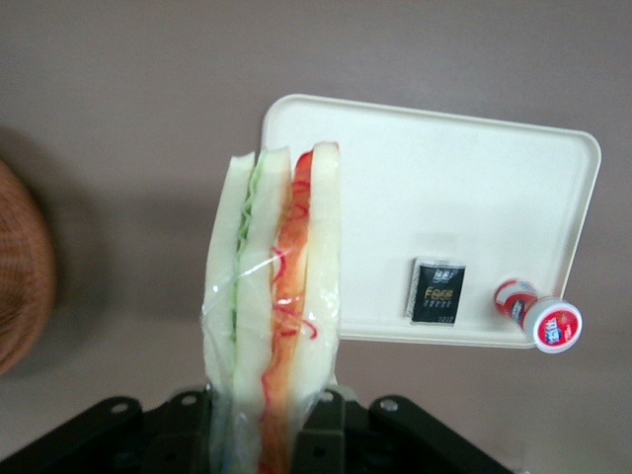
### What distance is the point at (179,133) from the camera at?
0.395 meters

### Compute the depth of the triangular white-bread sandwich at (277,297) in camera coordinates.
0.113 meters

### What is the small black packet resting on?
It is resting on the white tray.

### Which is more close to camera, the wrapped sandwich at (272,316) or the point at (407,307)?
The wrapped sandwich at (272,316)

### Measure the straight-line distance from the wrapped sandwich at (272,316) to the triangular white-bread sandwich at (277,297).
0.006 meters

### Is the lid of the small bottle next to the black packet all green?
No, the lid is white with a red circle on top.

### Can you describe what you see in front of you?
Your black gripper is holding a sandwich in clear plastic wrap, with green and orange-red fillings showing between the white bread. Behind it, on a plain greyish surface, is a white rectangular tray with a small black packet and a red and white bottle lying at its edge. Part of a round, brown woven object is visible at the left.

